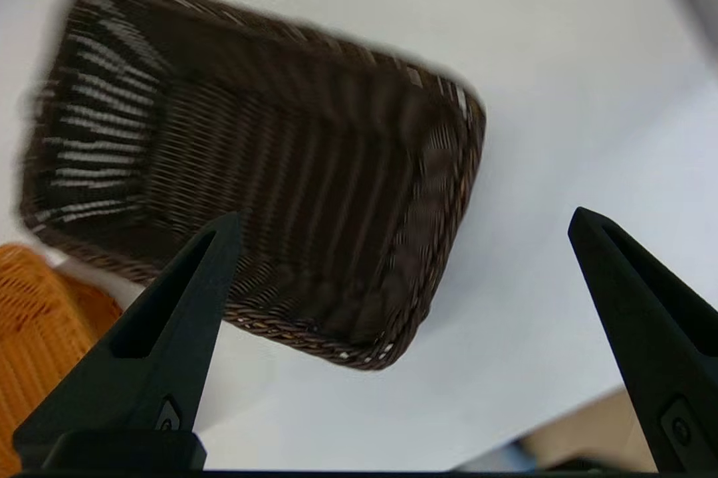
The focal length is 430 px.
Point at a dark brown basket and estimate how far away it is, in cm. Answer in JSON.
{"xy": [258, 192], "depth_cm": 40.1}
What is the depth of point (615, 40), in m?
0.38
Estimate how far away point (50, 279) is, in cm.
37.0
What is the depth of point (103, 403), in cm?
6.8
